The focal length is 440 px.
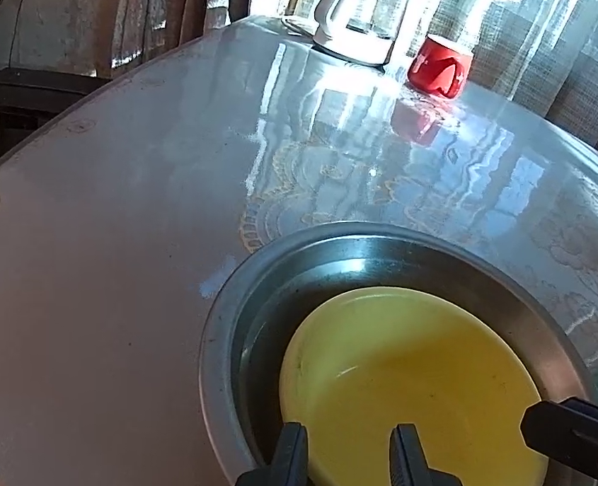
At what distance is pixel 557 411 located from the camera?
125mm

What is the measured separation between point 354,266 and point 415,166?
241 mm

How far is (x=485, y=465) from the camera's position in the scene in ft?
0.50

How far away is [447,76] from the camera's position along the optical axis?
23.52 inches

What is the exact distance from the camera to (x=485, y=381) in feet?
0.59

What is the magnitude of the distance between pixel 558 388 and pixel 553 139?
709 mm

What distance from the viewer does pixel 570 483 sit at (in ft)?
0.42

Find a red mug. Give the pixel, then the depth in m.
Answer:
(437,68), 0.605 m

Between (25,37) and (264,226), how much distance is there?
1.57 metres

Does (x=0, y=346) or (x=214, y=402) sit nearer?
(x=214, y=402)

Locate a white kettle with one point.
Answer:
(359,15)

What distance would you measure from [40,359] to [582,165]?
818mm

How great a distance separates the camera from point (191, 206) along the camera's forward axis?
0.916ft

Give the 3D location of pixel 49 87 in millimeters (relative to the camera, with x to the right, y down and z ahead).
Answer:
(-802, -531, 1172)

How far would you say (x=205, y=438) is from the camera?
16.4 cm

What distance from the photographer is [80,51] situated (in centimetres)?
127.8

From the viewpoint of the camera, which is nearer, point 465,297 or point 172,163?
point 465,297

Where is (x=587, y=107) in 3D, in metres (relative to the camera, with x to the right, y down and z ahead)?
(0.793, -0.429, 1.002)

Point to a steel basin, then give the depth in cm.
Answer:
(420, 259), 21.2 cm

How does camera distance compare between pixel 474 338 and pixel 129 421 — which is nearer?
pixel 129 421

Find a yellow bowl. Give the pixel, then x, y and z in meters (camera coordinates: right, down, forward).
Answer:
[405,393], at (0.049, 0.069, 0.188)
